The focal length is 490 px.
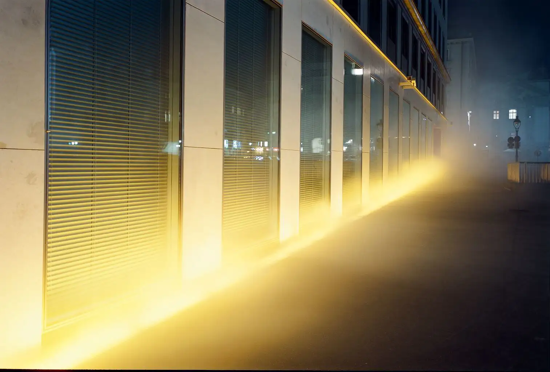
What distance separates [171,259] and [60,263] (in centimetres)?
174

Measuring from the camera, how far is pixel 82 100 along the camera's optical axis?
16.5 feet

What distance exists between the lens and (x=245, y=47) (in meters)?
8.39

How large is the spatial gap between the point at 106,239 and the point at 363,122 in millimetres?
12420

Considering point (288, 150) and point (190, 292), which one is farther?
point (288, 150)

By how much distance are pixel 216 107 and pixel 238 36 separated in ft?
5.81

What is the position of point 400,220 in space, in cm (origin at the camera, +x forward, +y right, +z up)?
(1324, 342, -93)

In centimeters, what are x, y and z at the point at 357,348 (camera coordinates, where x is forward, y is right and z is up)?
(430, 73, -144)

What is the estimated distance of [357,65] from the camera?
15320 millimetres

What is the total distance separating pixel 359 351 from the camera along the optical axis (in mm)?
4250

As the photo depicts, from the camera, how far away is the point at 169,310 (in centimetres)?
547

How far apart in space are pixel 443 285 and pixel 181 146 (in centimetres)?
390

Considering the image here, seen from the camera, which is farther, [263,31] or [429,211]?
[429,211]

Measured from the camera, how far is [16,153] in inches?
157

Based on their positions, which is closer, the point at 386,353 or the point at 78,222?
the point at 386,353

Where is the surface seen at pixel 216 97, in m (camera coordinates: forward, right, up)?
(7.06, -0.85, 1.28)

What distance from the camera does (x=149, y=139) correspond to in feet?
19.6

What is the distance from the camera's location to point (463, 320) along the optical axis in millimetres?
5020

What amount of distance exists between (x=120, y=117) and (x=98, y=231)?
1333 mm

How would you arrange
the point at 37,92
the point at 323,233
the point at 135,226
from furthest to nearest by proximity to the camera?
the point at 323,233 → the point at 135,226 → the point at 37,92

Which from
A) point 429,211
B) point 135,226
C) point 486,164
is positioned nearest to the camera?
point 135,226

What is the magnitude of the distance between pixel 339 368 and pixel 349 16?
1170cm

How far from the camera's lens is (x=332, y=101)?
1269 centimetres
